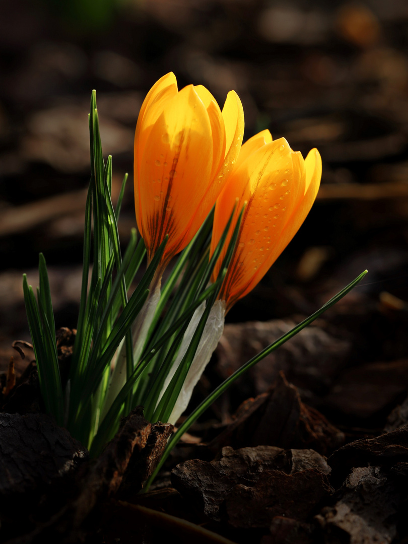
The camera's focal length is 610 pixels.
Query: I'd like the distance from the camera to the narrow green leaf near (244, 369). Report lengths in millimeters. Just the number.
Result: 114
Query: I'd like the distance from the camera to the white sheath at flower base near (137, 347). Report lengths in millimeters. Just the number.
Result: 121
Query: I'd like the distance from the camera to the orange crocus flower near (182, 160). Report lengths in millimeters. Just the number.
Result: 105
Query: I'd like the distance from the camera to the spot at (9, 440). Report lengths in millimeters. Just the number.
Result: 110
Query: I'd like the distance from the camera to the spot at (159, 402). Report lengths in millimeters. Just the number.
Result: 118
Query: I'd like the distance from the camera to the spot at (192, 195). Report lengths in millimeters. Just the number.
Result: 108
